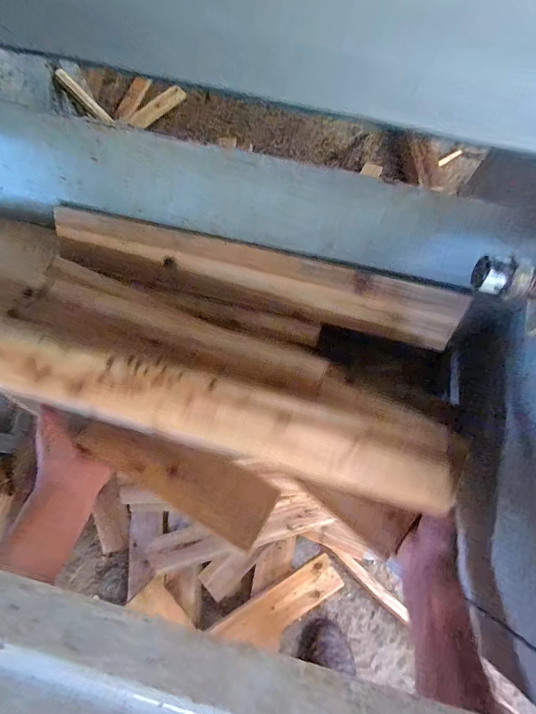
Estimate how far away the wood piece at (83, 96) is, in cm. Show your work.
Edges: (55, 70), (110, 125)
Real span ≈ 15.3 cm
Apparent span = √((110 − 55)² + (125 − 70)²) = 78 px
Focal length ≈ 360 px
Distance = focal length × real span ÷ apparent span = 360 × 15.3 ÷ 78 = 70.6 cm
